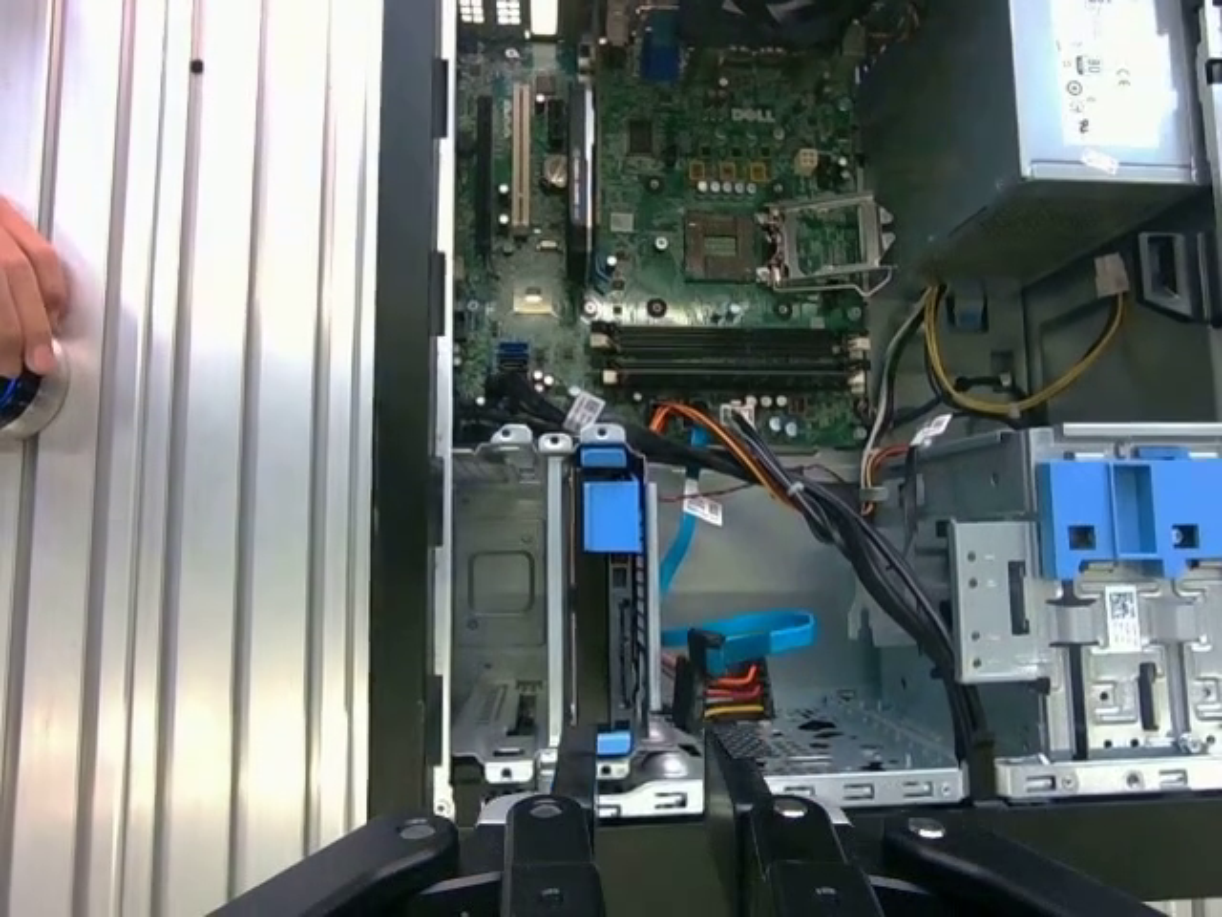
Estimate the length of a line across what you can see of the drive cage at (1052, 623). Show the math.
True size ≈ 14.0 cm
Opposite edges: (1052, 428), (1052, 797)
Size in pixels = 797 - 428 = 369 px
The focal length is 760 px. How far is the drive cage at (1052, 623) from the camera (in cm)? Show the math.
Distance from the camera = focal length · true size / size in pixels = 760 · 14.0 / 369 = 28.8 cm
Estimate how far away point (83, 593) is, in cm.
41.5
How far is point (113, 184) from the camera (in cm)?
44.2
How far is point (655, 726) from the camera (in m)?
0.297
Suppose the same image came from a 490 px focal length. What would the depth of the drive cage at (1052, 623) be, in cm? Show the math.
Distance from the camera = focal length · true size / size in pixels = 490 · 14.0 / 369 = 18.6 cm
